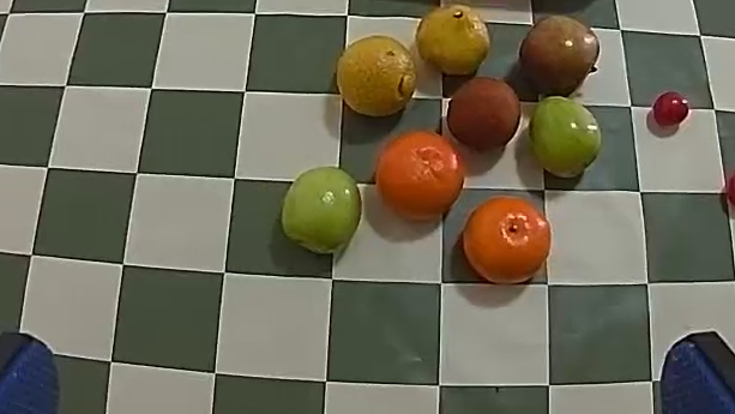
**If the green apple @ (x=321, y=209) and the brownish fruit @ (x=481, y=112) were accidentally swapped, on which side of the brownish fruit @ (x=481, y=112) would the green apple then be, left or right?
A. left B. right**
B

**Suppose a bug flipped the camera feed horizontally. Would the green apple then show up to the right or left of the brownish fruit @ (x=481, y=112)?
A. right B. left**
A

